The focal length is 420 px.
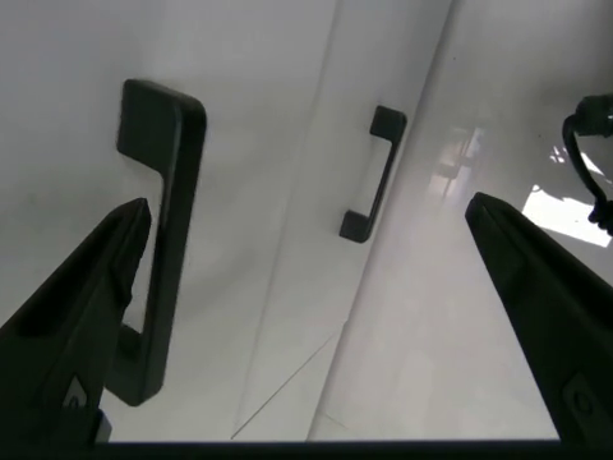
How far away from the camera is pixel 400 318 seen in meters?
0.524

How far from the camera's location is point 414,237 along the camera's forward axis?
491mm

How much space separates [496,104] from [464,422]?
0.369 meters

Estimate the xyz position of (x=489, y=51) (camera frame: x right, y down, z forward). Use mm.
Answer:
(182, -178, 427)

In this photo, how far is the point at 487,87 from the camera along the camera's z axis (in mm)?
434

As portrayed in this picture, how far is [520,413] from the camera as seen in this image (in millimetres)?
492

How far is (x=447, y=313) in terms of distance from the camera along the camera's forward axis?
494 millimetres

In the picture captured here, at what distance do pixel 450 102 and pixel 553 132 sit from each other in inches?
4.03

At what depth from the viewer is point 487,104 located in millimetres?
437

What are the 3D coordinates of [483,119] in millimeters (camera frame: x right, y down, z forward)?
(182, -114, 442)

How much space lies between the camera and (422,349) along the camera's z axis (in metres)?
0.520

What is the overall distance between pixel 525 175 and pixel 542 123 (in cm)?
5.2

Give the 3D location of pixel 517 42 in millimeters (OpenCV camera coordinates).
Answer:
(203, -180, 414)

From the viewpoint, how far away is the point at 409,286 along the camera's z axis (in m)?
0.507

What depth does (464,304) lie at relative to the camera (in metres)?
0.485
